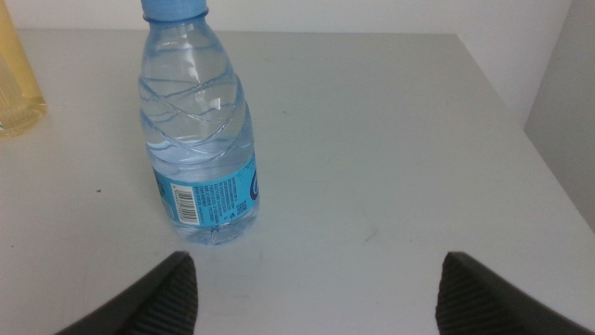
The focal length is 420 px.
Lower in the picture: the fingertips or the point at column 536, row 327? In the picture, the point at column 536, row 327 appears lower than the fingertips.
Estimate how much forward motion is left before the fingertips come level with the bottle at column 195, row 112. The bottle at column 195, row 112: 5 in.
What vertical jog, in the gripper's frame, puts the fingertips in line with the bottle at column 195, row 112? 1 in up.
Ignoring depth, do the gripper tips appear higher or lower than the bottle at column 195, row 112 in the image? The gripper tips are lower in the image.
